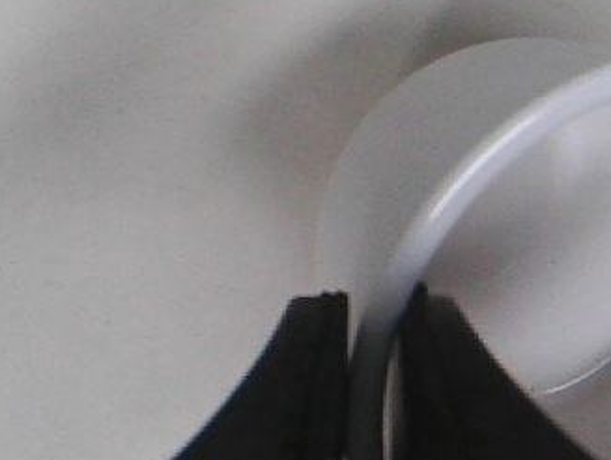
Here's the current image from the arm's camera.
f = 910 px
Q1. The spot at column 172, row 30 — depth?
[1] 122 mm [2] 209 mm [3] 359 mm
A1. 2

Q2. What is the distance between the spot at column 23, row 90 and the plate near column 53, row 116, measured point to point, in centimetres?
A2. 0.9 cm

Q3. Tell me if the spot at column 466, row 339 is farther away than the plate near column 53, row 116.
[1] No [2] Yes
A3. 1

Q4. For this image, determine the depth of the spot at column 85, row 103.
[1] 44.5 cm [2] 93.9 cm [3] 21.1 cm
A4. 3

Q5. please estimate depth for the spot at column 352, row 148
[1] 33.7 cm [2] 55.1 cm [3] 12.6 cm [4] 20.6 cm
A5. 4

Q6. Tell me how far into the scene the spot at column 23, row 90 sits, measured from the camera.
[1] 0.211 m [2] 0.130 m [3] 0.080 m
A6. 1

